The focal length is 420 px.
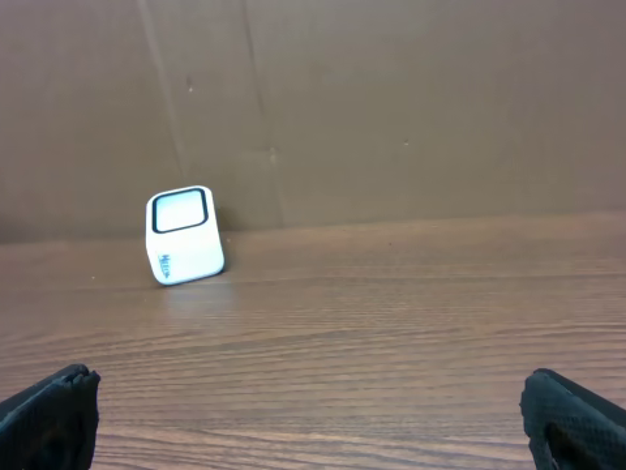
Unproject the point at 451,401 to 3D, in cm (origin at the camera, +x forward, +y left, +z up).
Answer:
(31.4, -10.4, -12.5)

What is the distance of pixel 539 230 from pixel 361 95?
28.8 cm

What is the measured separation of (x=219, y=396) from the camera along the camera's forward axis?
35.5 cm

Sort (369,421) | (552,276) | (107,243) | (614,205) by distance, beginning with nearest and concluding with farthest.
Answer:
(369,421) < (552,276) < (614,205) < (107,243)

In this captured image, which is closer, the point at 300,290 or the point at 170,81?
the point at 300,290

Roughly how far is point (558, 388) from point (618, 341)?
0.339 meters

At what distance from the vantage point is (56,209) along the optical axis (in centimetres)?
74.2

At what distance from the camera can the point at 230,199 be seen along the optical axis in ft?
2.174

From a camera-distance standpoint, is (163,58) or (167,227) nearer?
(167,227)

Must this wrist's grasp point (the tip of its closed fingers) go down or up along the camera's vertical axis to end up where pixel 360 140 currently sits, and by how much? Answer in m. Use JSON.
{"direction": "up", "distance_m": 0.166}

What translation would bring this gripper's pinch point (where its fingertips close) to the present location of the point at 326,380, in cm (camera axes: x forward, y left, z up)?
(25.7, -1.0, -8.7)

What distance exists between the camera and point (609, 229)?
0.511 m

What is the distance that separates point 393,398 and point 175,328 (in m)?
0.247

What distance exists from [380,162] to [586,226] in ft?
0.907

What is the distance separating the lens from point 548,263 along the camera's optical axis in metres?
0.465

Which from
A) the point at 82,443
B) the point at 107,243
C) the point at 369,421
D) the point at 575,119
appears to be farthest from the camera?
the point at 107,243

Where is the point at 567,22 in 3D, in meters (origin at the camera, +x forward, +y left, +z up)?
(0.483, -0.298, 0.247)

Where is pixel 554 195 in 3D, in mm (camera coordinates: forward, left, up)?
(568, -330, 54)

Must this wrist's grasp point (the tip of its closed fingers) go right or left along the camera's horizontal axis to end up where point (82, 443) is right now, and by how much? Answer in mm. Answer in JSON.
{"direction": "left", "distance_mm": 51}

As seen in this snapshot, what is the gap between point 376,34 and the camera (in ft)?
1.727

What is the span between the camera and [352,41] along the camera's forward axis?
0.534 metres

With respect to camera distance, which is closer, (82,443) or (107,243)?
(82,443)

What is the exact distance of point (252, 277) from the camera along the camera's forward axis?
533mm

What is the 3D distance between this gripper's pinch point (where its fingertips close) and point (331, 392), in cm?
26.1

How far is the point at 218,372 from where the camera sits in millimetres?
380

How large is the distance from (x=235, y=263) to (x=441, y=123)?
33.2 centimetres

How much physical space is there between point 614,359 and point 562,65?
1.169 ft
